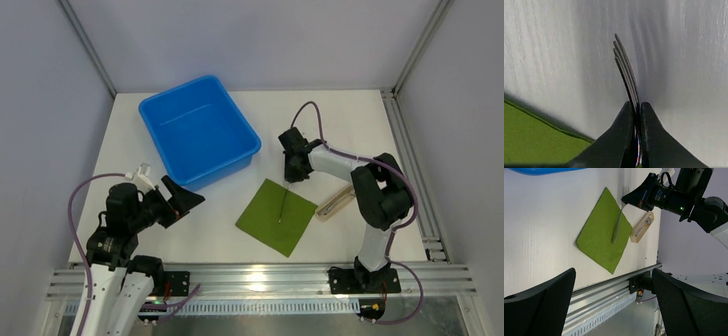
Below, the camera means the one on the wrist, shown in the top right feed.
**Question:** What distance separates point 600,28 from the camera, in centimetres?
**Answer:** It's about 13.7 cm away.

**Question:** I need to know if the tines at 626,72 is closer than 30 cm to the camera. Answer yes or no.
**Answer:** Yes.

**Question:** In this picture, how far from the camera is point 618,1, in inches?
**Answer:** Somewhere near 5.1 in.

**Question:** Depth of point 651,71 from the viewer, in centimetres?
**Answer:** Depth: 14.4 cm.

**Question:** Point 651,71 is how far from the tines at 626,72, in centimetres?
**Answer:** I'd say 1.2 cm.

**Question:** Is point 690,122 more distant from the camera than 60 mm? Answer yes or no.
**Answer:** Yes.

